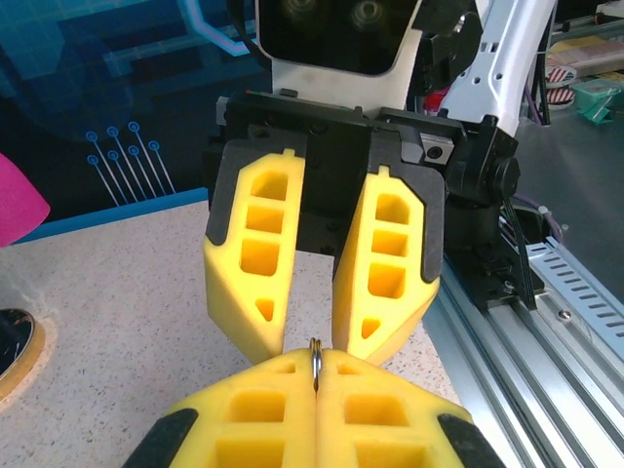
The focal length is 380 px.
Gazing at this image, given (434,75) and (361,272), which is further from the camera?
(434,75)

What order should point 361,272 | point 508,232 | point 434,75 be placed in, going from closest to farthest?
point 361,272
point 434,75
point 508,232

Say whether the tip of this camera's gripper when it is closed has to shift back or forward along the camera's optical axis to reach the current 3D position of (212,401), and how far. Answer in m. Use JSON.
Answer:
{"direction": "back", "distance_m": 0.025}

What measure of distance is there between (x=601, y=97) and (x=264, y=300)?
0.731 meters

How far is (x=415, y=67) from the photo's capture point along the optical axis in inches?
8.65

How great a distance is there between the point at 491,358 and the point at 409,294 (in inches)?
10.84

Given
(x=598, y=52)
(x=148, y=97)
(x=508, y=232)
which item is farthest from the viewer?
(x=598, y=52)

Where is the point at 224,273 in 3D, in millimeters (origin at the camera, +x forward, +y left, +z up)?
(102, 23, -11)

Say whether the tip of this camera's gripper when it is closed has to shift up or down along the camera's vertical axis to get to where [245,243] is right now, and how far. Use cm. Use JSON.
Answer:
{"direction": "up", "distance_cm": 3.1}

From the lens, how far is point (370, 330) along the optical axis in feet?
0.337

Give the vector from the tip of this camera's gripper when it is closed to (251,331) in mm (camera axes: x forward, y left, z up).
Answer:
(6, 17, 9)

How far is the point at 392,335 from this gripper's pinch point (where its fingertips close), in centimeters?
2.3

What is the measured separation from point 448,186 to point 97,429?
39.5cm

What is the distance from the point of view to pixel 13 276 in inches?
22.42

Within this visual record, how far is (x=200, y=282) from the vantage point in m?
0.478

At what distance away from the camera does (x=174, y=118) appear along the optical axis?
0.632 m

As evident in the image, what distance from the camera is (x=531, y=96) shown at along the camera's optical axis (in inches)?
25.26

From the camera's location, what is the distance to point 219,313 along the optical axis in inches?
4.26

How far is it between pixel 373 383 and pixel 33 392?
1.489 feet

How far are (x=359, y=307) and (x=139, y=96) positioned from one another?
628mm

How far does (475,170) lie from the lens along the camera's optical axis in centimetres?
33.8

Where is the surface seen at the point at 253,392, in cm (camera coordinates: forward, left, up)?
(7.2, 1.1, -3.0)

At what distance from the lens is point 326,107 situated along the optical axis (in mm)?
136

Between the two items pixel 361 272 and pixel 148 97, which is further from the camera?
pixel 148 97

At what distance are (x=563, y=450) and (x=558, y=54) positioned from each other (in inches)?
26.64

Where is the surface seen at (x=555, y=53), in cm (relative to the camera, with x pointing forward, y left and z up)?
(67.5, -43.8, 32.4)
